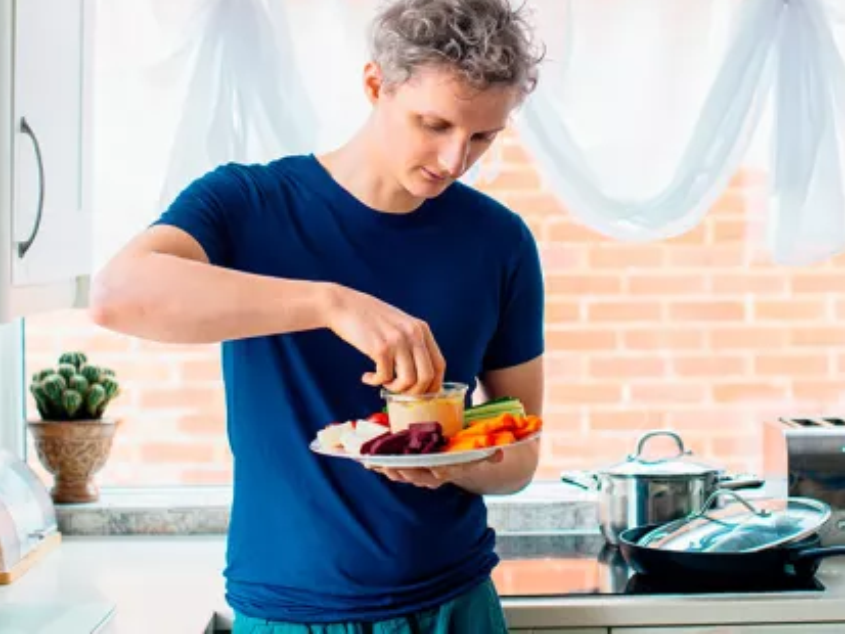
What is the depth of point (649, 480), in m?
2.428
